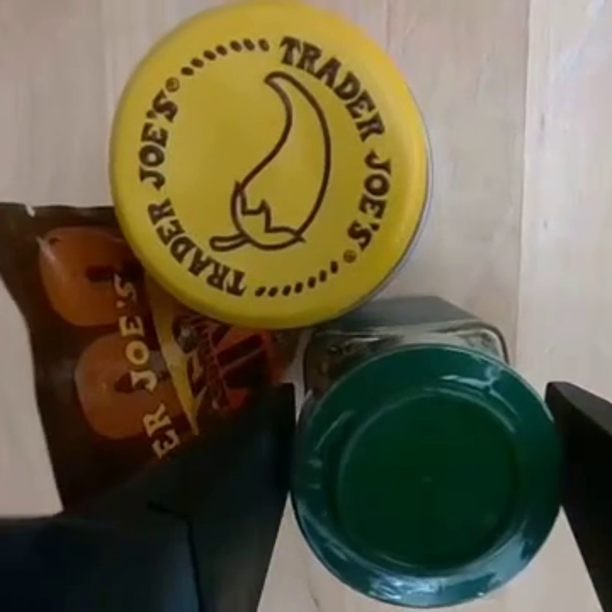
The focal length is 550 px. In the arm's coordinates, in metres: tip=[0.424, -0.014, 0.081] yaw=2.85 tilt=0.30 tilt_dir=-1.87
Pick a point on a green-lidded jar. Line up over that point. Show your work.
Green-lidded jar: at (427, 471)
Where the gripper would land: (421, 401)
Offset right in the image ≈ -0.001 m
Offset up in the image ≈ -0.006 m
Image right, in the arm's axes = (cos(yaw), sin(yaw)) = (cos(2.85), sin(2.85)) = (-0.958, 0.287)
Image up, in the arm's axes = (-sin(yaw), cos(yaw)) = (-0.287, -0.958)
Move = offset right · image right + offset up · image up = -0.001 · (-0.958, 0.287) + (-0.006) · (-0.287, -0.958) = (0.003, 0.005) m
New position = tip + move = (0.424, -0.014) + (0.003, 0.005) = (0.427, -0.009) m
Distance to move = √(0.003² + 0.005²) = 0.006 m
Lined up to begin with (within 0.02 m)? 0.006 < 0.02, so yes
